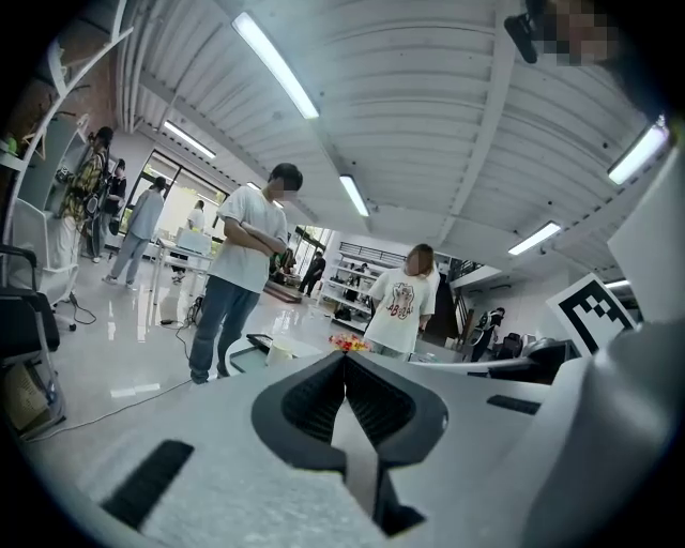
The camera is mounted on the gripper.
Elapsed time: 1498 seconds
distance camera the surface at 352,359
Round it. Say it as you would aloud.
Nine centimetres
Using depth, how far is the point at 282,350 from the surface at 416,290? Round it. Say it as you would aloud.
Ninety-nine centimetres
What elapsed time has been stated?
The stated elapsed time is 1498 seconds.
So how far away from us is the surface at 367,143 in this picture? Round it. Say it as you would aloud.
One hundred seventy-eight centimetres
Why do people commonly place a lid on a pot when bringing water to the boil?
A lid retains heat, so the water boils sooner.
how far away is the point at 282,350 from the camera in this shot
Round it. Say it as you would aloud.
Forty-seven centimetres
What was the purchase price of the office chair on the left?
The photograph cannot show that.
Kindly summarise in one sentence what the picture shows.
The picture is a wide-angle view past a dark gripper into a bright room where several people are standing.
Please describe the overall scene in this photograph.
The photograph shows a bright indoor space with a white ribbed ceiling, long ceiling lights and a glossy pale floor, seen through a fisheye lens. Two people in white T-shirts stand near the centre, and several others are visible in the background. A dark gripper is in the foreground, and a panel with a black and white square marker is on the right.
